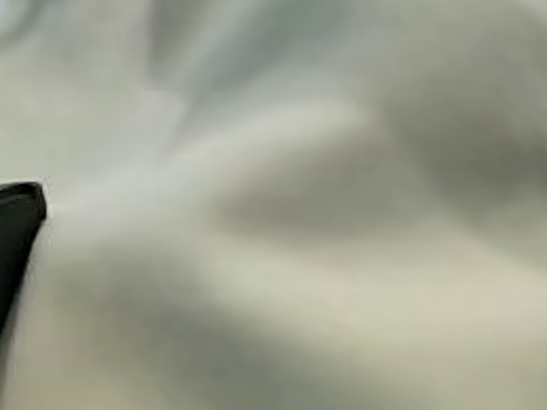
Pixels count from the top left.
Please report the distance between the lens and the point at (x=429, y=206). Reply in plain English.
Looks like 8.3 cm.
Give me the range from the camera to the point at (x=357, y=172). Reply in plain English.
That's 8.2 cm.
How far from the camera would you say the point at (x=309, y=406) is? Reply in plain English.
I'd say 7.3 cm.
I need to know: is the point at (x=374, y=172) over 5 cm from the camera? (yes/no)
yes
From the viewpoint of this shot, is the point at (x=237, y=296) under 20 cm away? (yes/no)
yes
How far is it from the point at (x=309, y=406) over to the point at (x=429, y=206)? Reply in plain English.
Somewhere around 2.9 cm.
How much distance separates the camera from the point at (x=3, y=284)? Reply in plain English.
Estimated at 9.1 cm.
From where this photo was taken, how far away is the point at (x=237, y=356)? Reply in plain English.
Somewhere near 7.7 cm.
